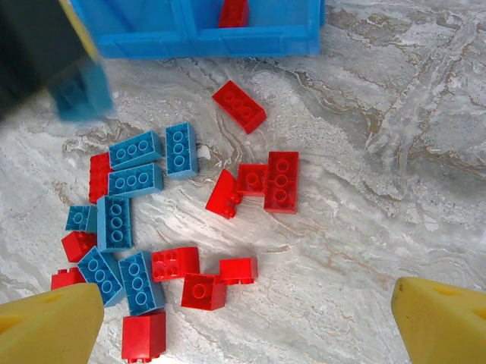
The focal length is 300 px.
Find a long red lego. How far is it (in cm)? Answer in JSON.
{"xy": [231, 98], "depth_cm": 35.4}
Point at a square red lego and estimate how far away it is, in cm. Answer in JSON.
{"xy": [252, 174], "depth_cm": 31.9}
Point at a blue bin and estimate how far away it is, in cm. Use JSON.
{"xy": [193, 23], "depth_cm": 33.8}
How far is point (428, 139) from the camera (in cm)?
30.3
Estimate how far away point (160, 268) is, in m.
0.319
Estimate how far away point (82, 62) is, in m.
0.149
